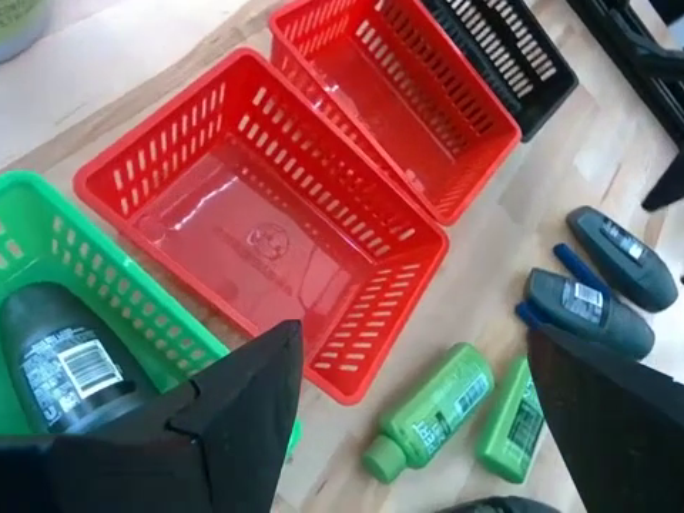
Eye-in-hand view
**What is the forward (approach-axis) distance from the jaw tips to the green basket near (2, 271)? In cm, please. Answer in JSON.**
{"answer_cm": 8}

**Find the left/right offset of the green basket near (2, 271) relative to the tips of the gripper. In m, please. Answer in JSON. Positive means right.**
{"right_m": -0.17}

